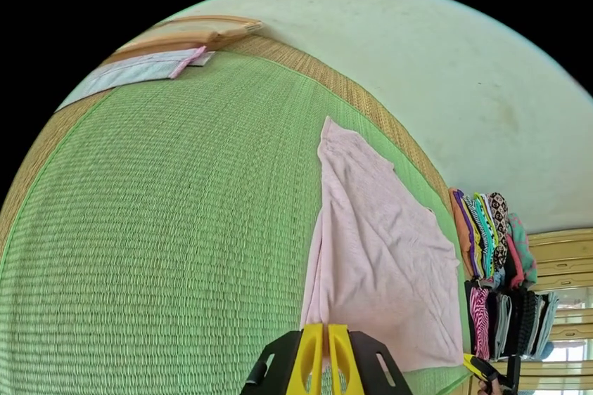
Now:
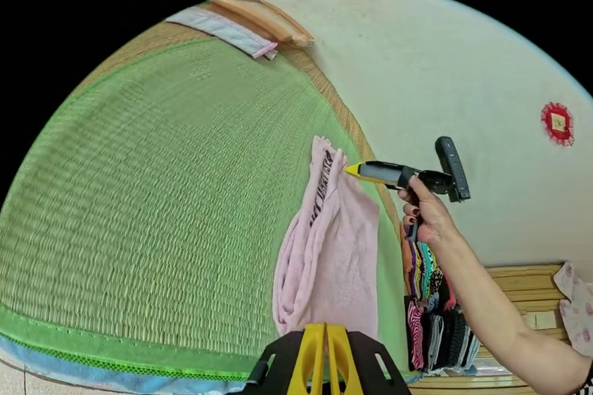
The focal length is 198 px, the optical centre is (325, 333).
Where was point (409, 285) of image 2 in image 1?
[469, 265]
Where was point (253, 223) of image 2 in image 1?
[206, 335]
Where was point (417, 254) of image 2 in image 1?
[475, 228]
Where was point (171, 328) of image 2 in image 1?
out of view
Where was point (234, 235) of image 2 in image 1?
[186, 367]
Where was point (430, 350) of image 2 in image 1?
[497, 337]
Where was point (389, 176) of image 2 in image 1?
moved
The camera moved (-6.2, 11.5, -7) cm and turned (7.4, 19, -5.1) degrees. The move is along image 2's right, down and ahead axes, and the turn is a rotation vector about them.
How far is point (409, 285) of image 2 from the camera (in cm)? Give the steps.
In image 1: (469, 265)
Lens distortion: too large to triangulate
Depth ≈ 103.9 cm
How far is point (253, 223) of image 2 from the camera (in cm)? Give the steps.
In image 1: (206, 335)
Lens distortion: too large to triangulate
Depth ≈ 17.0 cm
